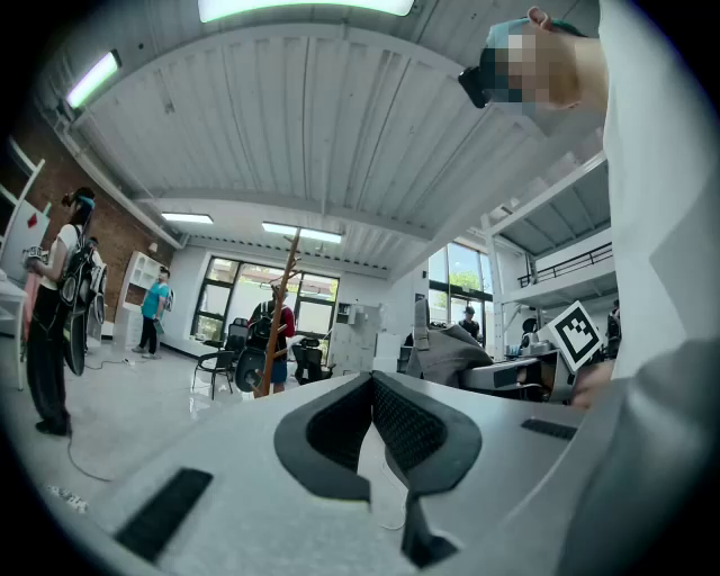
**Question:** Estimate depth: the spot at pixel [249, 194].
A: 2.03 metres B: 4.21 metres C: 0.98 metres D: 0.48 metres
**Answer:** A: 2.03 metres

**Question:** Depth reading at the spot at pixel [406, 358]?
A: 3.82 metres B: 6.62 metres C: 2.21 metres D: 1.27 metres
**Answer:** A: 3.82 metres

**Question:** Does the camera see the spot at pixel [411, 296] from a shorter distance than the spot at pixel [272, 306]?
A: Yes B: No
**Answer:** B: No

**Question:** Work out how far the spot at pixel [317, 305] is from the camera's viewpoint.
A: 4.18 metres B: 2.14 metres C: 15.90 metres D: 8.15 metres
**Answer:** A: 4.18 metres

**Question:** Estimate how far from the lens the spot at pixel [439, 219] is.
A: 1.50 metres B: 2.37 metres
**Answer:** B: 2.37 metres

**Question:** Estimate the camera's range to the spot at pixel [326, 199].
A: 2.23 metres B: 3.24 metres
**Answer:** A: 2.23 metres

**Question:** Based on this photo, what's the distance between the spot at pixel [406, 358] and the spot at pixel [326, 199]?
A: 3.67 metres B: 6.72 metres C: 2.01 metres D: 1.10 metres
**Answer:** A: 3.67 metres

